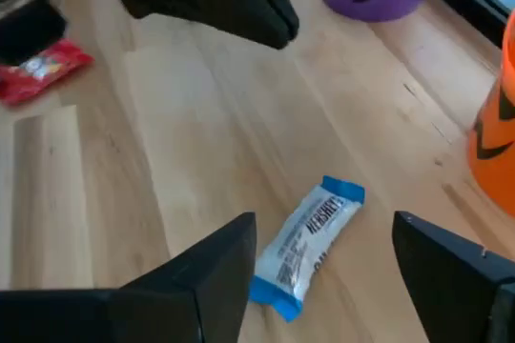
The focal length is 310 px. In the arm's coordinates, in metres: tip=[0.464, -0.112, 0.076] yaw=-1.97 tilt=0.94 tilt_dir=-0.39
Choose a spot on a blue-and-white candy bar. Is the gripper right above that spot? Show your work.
Blue-and-white candy bar: pixel (308, 242)
Spot straight below the gripper: (320, 283)
Gap right in the picture ≈ -0.006 m
Gap up in the picture ≈ 0.018 m
Picture right, in the arm's axes = (cos(yaw), sin(yaw)) = (cos(-1.97), sin(-1.97)) = (-0.389, -0.921)
Picture up, in the arm's axes = (-sin(yaw), cos(yaw)) = (0.921, -0.389)
Move = gap right * picture right + gap up * picture up = -0.006 * (-0.389, -0.921) + 0.018 * (0.921, -0.389) = (0.019, -0.001) m
Target = tip + move = (0.464, -0.112) + (0.019, -0.001) = (0.483, -0.113) m
Length of the move = sqrt(0.019^2 + (-0.001)^2) = 0.019 m
Lined up (within 0.02 m)? 0.019 < 0.02, so yes
